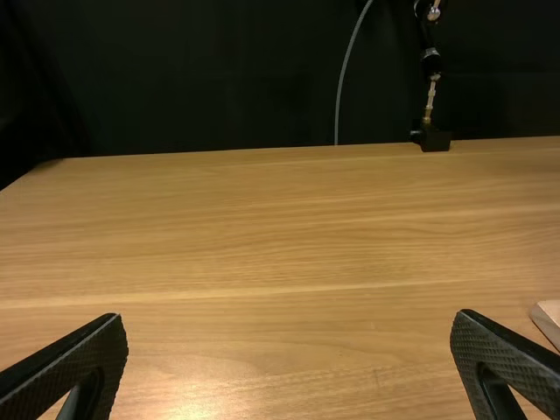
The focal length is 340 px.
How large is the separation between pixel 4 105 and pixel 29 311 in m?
0.362

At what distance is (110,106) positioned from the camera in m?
0.650

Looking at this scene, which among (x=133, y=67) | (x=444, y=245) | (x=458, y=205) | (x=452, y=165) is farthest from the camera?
(x=133, y=67)

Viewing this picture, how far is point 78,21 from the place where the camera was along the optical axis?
1.890 ft

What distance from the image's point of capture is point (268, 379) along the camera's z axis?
23.7 cm

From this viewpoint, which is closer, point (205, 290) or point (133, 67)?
point (205, 290)

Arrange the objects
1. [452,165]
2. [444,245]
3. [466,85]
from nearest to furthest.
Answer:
[444,245] → [452,165] → [466,85]

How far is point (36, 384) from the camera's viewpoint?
5.8cm

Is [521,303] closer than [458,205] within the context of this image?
Yes

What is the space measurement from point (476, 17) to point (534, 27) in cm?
11.4

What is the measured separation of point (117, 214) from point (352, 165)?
1.129 ft

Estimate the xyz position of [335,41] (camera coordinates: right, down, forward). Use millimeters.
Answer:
(95, -301, 615)

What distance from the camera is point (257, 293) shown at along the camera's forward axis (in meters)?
0.309

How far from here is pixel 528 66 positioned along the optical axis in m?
0.661

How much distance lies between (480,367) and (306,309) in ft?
0.750

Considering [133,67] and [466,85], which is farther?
[466,85]

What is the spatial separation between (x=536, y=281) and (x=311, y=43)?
20.06 inches

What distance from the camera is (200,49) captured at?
2.000ft

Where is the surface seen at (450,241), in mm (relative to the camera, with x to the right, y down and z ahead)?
(178, 36, 362)

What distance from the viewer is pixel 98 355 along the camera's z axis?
6.9 cm

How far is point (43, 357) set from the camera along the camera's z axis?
2.56 inches

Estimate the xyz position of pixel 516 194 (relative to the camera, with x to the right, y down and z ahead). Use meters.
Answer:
(0.306, -0.018, 0.443)

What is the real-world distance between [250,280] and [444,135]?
42.7 cm
